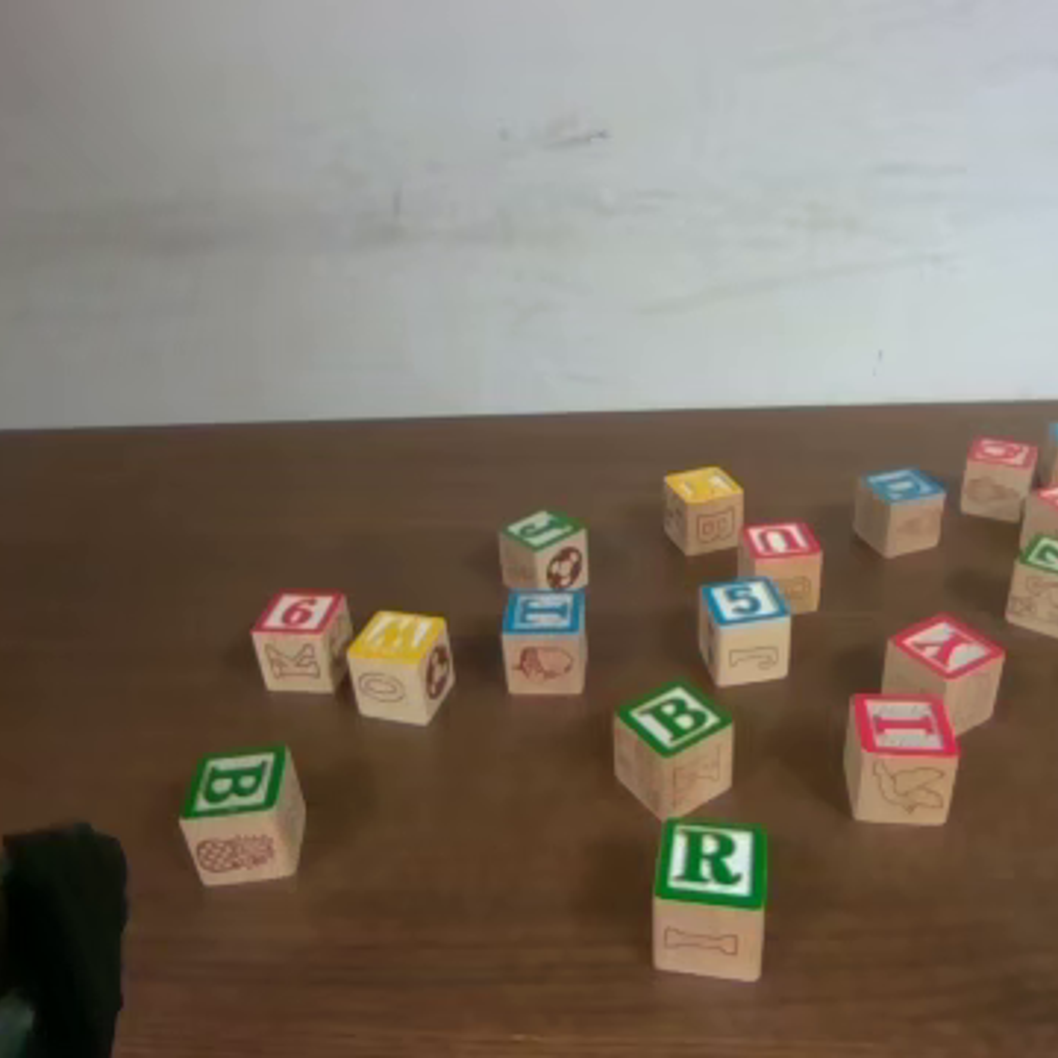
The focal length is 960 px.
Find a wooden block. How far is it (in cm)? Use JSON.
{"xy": [242, 821], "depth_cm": 29.4}
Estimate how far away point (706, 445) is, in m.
0.578
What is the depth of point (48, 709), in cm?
39.1
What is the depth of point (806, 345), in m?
0.600
